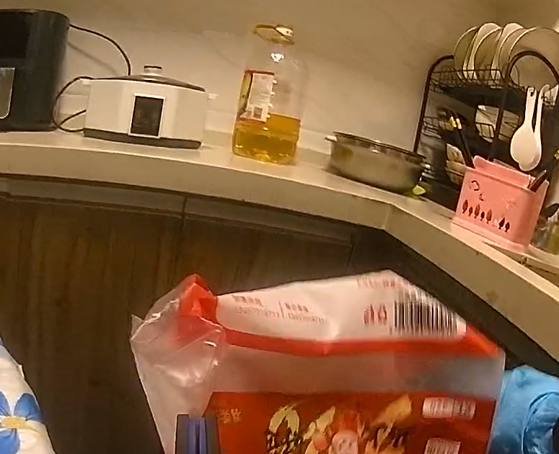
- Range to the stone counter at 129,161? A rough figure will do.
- 65 centimeters.
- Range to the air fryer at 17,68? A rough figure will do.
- 85 centimeters.
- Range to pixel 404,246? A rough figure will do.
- 72 centimeters.
